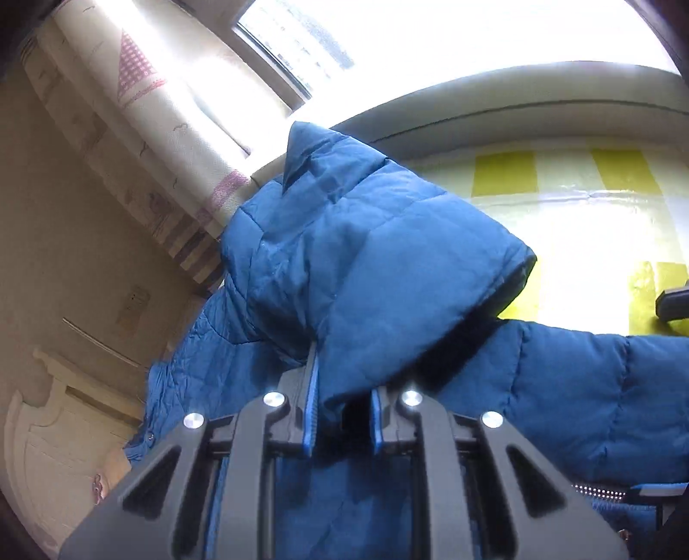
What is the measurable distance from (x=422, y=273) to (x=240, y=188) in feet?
1.286

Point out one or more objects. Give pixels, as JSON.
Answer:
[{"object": "patterned curtain", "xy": [142, 107]}, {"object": "blue padded jacket", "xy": [388, 259]}]

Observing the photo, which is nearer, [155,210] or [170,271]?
[155,210]

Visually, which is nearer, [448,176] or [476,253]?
[476,253]

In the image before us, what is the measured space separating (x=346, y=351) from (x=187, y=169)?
1.247ft

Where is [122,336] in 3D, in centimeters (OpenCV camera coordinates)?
(-87.0, 20.4, 77.4)

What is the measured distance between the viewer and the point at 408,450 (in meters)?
0.062

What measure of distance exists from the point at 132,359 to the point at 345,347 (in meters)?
1.143

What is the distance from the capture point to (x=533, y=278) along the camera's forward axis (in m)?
0.135

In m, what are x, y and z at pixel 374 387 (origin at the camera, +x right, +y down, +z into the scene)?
(0.010, 0.034, 0.082)

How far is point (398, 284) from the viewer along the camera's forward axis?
0.294 ft

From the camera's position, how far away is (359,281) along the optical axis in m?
0.096

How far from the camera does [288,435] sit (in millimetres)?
63

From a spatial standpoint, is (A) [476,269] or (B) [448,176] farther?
(B) [448,176]

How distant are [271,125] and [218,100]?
176mm

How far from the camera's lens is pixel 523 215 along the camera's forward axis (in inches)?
6.07

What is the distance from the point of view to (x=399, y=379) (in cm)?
8.5

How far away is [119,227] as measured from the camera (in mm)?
739
